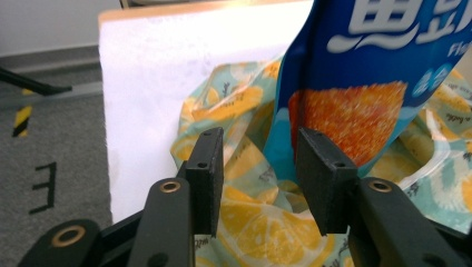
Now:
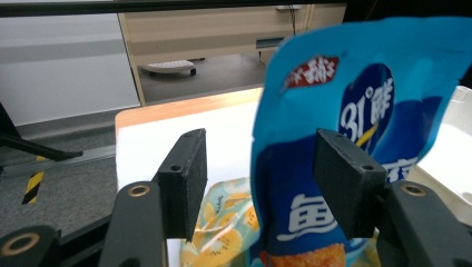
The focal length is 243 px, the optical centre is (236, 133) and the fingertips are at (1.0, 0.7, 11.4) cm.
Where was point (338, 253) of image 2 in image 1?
[395, 102]
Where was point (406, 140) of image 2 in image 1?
out of view
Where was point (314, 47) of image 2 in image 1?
out of view
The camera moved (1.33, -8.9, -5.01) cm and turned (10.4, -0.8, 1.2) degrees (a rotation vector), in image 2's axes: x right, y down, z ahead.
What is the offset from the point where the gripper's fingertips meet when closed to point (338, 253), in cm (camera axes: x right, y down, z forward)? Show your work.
Match in image 1: (395, 102)
Lens distortion: small
Without the rotation = (395, 102) rotated by (-10.4, 0.8, -1.2) degrees = (398, 143)
Disparity in y = 143 − 253 = -110 px
Pixels from centre = 143 − 133 = 10 px
Depth = (focal length × move down − pixels from centre × move ahead) / disparity = (243 × (-8.9) − 10 × (-5.01)) / (-110) = (-2162.7 − (-50.1)) / (-110) = -2112.6 / (-110) = 19.2 cm
Right of the camera ≈ 8.2 cm
Down from the camera ≈ 9.6 cm
Offset = (right, down, depth) − fingertips = (8.2, 9.6, 19.2) − (1.0, 0.7, 11.4) = (7.2, 8.9, 7.8) cm
Would closing now pinch that exact spot? no
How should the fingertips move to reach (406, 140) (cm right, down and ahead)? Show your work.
Match in image 1: out of view, so can't triangulate
Depth ≈ 18.2 cm
Right of the camera ≈ 12.9 cm
Down from the camera ≈ 0.5 cm
Offset = (right, down, depth) − fingertips = (12.9, 0.5, 18.2) − (1.0, 0.7, 11.4) = (11.9, -0.2, 6.8) cm
Would closing now pinch that exact spot? no
